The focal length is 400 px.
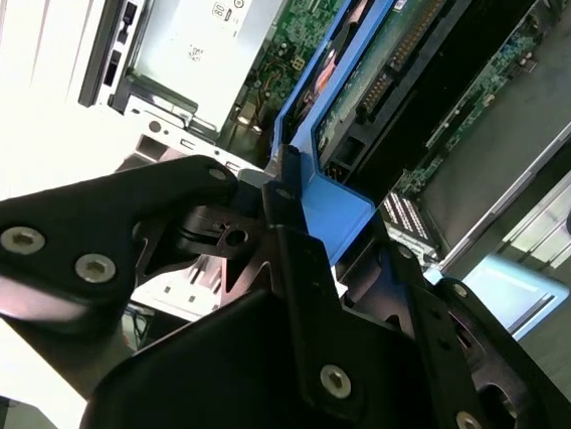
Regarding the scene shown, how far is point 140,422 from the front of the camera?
5.4cm

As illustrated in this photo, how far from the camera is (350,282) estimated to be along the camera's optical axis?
0.133m

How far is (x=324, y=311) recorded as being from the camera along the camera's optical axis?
0.079 m

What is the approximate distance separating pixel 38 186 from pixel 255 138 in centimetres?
31.9

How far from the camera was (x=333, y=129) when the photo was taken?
0.147 metres

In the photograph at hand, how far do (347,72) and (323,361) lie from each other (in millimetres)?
118

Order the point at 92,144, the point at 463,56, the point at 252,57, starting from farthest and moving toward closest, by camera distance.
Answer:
1. the point at 92,144
2. the point at 252,57
3. the point at 463,56

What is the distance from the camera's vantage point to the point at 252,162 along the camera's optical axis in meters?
0.333

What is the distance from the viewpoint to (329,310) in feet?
0.261

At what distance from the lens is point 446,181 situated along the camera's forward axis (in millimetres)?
448

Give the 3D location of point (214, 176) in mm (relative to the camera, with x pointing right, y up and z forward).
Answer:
(-19, 10, 107)

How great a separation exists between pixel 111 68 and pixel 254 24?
0.106 metres

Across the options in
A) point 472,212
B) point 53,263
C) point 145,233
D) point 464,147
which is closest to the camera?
point 53,263

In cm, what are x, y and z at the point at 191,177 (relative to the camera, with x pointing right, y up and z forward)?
(-2.4, 0.9, 10.2)

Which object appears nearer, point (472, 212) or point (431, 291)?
point (431, 291)

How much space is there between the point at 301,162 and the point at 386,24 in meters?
0.057

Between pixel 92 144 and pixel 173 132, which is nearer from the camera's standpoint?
pixel 173 132

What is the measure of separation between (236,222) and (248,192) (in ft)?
0.044

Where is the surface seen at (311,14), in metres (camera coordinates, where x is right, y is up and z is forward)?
(0.026, 0.199, 0.395)

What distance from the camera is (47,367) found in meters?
0.063

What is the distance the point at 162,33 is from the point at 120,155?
255mm

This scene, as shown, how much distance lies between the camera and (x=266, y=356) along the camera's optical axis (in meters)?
0.072

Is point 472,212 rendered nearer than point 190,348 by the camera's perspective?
No
